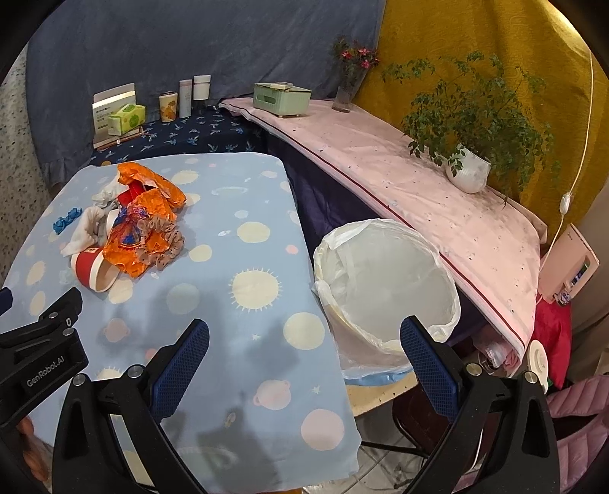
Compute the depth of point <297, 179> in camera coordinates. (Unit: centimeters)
90.0 cm.
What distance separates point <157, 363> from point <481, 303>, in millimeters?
458 mm.
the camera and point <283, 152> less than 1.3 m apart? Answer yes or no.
Yes.
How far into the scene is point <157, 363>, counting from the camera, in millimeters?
69 mm.
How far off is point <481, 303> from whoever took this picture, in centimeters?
33.4 cm.
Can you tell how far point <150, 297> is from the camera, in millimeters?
258 mm.
